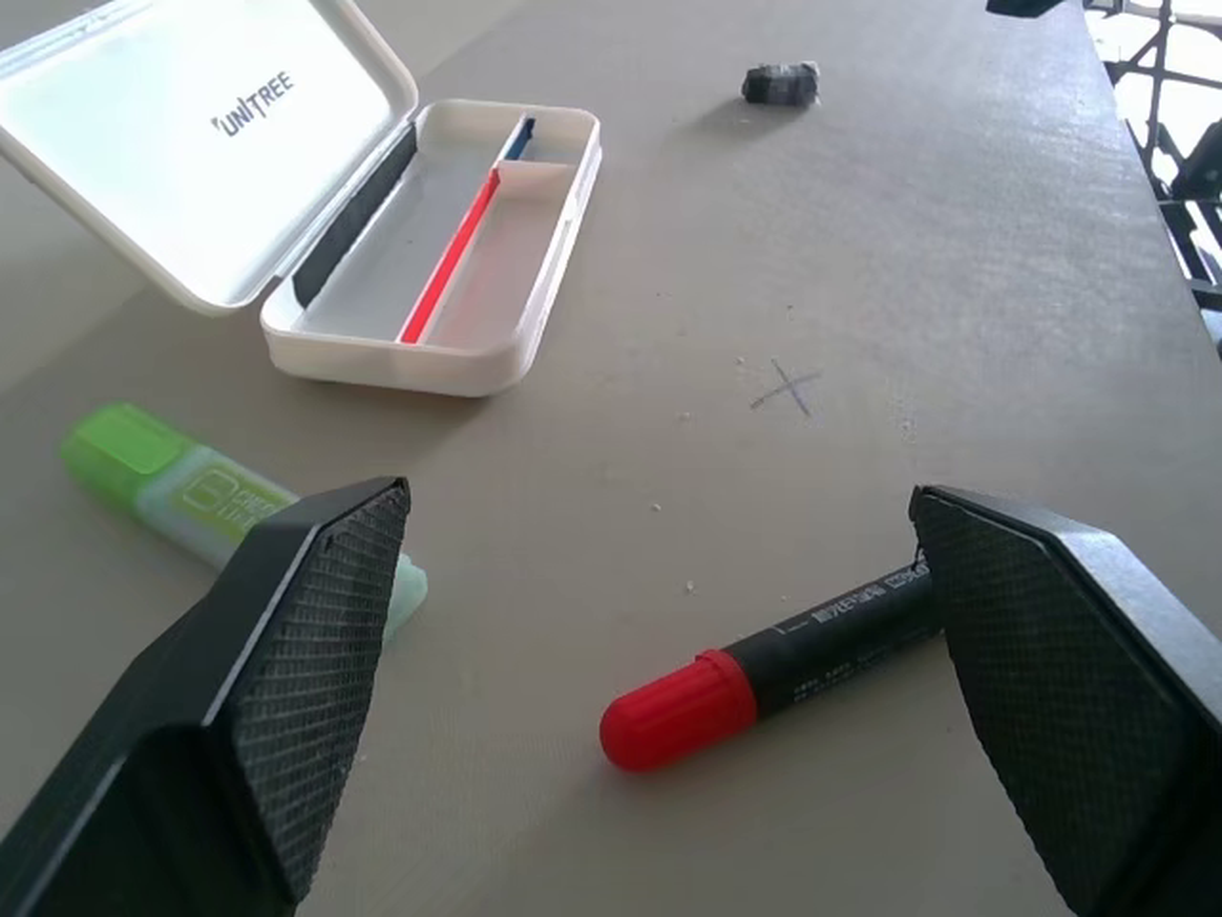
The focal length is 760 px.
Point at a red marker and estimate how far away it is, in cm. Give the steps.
Location: (778, 667)
Edges: (754, 635), (788, 708)
Span in pixels = sqrt((788 - 754)^2 + (708 - 635)^2) = 81 px
Actual span ≈ 1.7 cm
Distance from the camera = focal length * actual span / span in pixels = 760 * 1.7 / 81 = 16.0 cm
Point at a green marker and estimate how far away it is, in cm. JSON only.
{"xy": [172, 482], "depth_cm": 19.2}
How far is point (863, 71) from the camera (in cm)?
43.2
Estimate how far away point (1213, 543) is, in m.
0.20
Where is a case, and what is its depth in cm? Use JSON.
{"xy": [243, 144], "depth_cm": 25.6}
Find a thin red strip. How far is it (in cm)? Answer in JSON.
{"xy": [482, 201], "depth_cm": 29.6}
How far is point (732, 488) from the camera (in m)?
0.21
